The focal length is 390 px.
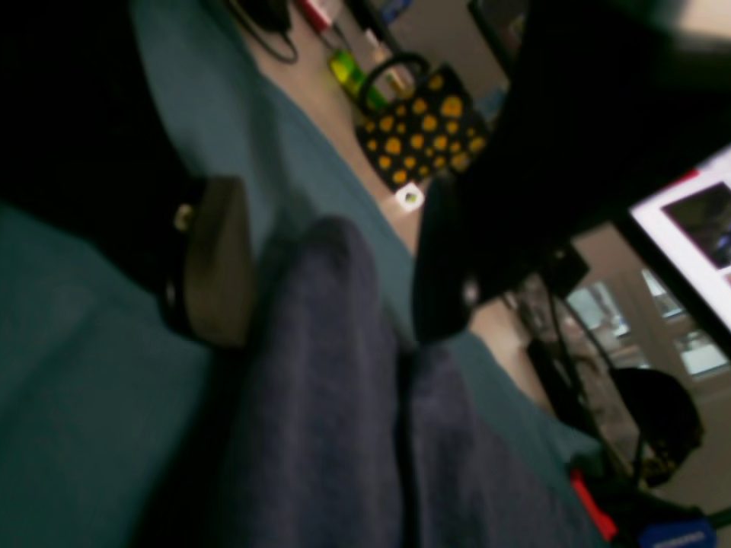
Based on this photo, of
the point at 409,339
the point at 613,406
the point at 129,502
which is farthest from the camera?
the point at 613,406

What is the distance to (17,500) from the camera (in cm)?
5.6

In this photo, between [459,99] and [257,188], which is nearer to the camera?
[257,188]

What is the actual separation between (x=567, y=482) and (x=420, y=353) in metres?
0.286

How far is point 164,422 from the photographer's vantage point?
81 millimetres

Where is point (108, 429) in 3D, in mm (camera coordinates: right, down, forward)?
(-48, 29, 71)

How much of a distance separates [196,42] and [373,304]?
0.148 metres

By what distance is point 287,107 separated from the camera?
23.4 centimetres

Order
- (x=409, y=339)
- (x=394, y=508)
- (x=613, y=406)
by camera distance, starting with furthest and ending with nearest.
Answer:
1. (x=613, y=406)
2. (x=409, y=339)
3. (x=394, y=508)

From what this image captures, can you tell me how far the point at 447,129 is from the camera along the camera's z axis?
0.356 metres

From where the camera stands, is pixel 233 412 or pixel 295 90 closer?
pixel 233 412

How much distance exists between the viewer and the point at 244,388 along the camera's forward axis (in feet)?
0.330

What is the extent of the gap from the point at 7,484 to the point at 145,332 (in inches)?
1.38

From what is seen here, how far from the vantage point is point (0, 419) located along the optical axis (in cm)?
5.8

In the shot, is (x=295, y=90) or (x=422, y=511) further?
(x=295, y=90)

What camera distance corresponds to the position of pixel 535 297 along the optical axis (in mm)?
775

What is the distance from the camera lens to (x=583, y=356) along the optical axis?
906 mm

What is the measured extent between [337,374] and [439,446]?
69mm

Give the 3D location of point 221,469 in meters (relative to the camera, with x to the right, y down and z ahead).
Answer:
(-0.032, 0.044, 0.087)

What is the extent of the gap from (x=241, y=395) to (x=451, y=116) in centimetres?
31.9

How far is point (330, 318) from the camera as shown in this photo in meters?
0.148

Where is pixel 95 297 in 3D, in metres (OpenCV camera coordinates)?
(-0.057, 0.005, 0.080)

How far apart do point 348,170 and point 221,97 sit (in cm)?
12.4
